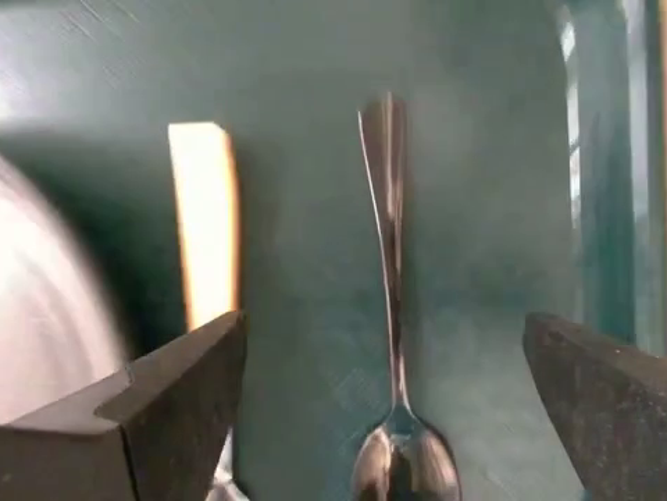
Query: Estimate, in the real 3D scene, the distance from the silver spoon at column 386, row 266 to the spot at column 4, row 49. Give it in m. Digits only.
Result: 0.168
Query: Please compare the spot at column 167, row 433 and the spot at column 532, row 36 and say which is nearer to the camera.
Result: spot at column 167, row 433
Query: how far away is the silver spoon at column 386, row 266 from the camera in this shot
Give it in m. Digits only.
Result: 0.158
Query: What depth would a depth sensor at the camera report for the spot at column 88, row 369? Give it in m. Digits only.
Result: 0.179
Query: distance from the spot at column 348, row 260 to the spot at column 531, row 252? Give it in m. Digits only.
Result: 0.063
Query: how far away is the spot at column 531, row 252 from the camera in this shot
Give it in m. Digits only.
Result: 0.149
